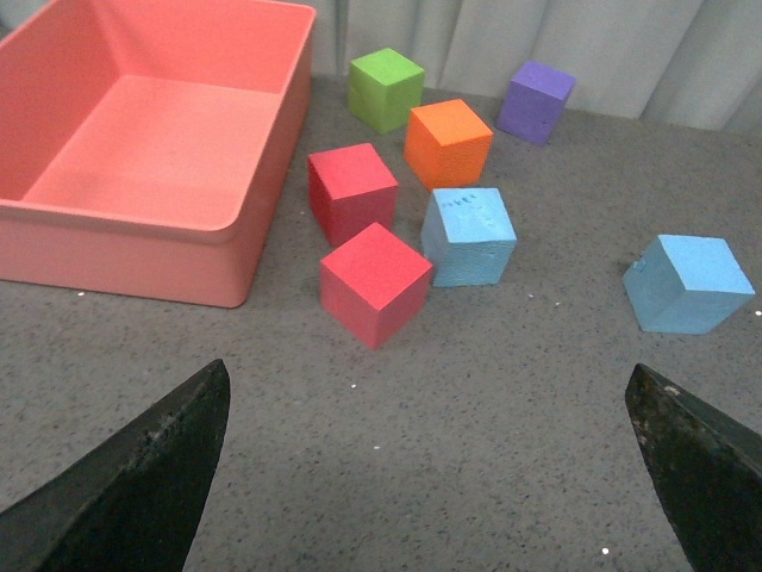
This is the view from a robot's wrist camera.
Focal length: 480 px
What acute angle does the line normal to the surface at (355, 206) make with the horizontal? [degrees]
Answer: 1
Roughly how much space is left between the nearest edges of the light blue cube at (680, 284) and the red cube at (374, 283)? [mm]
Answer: 190
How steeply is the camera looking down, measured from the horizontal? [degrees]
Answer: 51
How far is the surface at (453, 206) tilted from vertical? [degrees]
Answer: 88
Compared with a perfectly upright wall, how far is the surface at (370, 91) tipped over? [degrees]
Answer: 2
